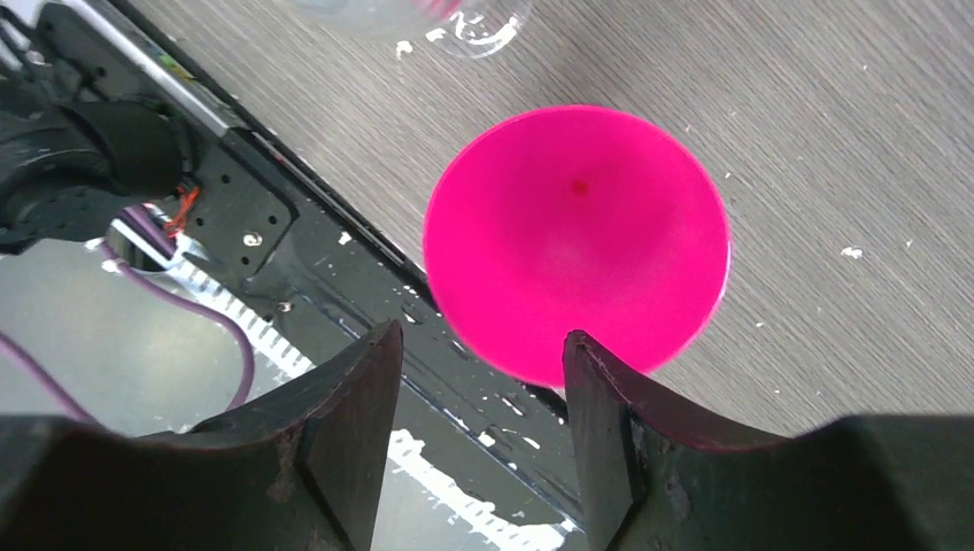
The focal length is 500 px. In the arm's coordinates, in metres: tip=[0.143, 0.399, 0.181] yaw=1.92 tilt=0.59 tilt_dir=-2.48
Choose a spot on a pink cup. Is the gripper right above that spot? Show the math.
Pink cup: pixel (576, 229)
Going straight down, the gripper lands at: (482, 327)
Offset right in the image ~ 0.026 m
Offset up in the image ~ 0.027 m
Image right, in the arm's axes = (cos(yaw), sin(yaw)) = (cos(1.92), sin(1.92)) = (-0.342, 0.940)
Image up, in the arm's axes = (-sin(yaw), cos(yaw)) = (-0.940, -0.342)
Move = offset right * image right + offset up * image up = 0.026 * (-0.342, 0.940) + 0.027 * (-0.940, -0.342) = (-0.034, 0.015) m
Goal = tip + move = (0.143, 0.399) + (-0.034, 0.015) = (0.109, 0.414) m
Distance to move = sqrt((-0.034)**2 + 0.015**2) = 0.037 m
Lined up (within 0.02 m)? 0.037 >= 0.02, so no
